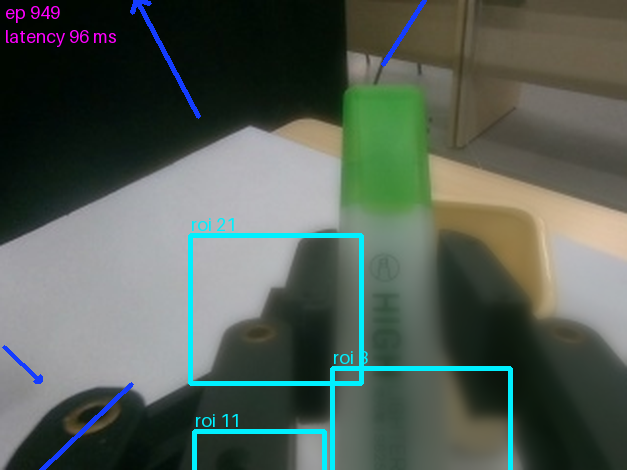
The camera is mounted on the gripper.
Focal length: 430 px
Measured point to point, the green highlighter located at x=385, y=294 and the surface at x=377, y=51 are 1.852 m apart.
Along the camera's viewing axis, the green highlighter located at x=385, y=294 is 0.084 m out.
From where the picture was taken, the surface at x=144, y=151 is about 0.885 m away.
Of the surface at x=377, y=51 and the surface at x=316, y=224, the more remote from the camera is the surface at x=377, y=51.
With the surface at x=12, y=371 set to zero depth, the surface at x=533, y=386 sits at -0.251 m.
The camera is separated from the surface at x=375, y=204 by 0.092 m.
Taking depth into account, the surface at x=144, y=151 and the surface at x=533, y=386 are 0.923 m apart.
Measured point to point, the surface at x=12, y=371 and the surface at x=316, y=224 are 0.251 m apart.
